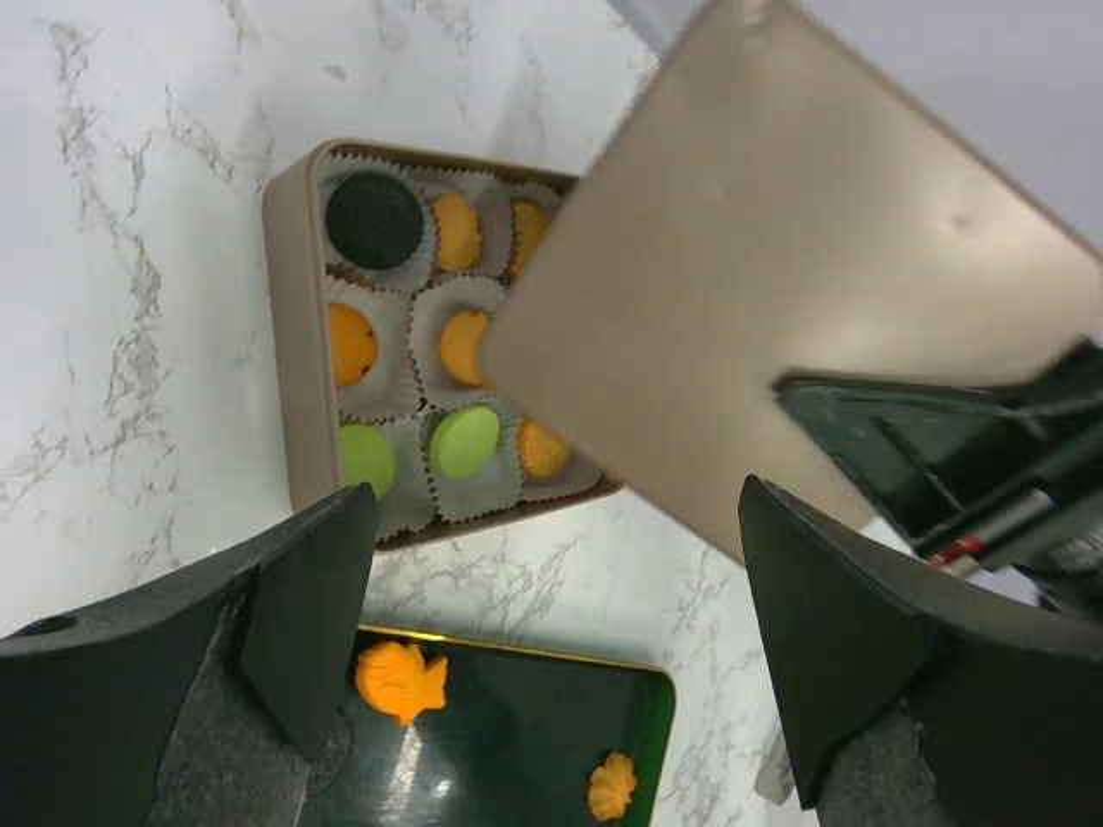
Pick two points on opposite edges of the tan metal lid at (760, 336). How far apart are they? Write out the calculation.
Physical size: about 17.7 cm
Opposite edges: (636, 488), (935, 123)
Size in pixels = sqrt((935 - 636)^2 + (488 - 123)^2) = 472 px
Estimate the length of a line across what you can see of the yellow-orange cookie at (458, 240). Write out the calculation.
Physical size: about 4.0 cm
Opposite edges: (454, 193), (461, 268)
Size in pixels = sqrt((461 - 454)^2 + (268 - 193)^2) = 75 px
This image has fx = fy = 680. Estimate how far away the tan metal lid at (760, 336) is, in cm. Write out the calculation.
Depth = focal length * physical size / size in pixels = 680 * 17.7 / 472 = 25.5 cm
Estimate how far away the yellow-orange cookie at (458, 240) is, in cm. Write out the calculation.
Depth = focal length * physical size / size in pixels = 680 * 4.0 / 75 = 36.3 cm
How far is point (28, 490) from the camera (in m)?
0.263
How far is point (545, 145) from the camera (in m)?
0.432
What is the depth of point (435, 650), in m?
0.380
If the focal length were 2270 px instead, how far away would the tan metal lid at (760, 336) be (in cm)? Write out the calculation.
Depth = focal length * physical size / size in pixels = 2270 * 17.7 / 472 = 85.1 cm
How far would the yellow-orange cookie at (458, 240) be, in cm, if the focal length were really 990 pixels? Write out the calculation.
Depth = focal length * physical size / size in pixels = 990 * 4.0 / 75 = 52.8 cm
